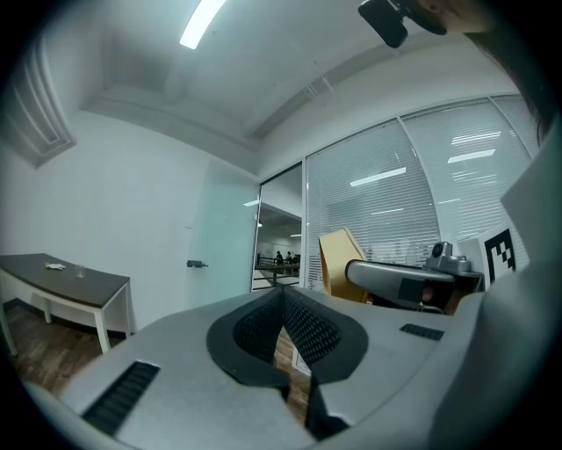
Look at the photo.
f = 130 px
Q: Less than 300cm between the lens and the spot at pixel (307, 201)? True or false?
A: true
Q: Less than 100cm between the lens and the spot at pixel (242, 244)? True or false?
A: false
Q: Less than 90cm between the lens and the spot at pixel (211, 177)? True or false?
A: false
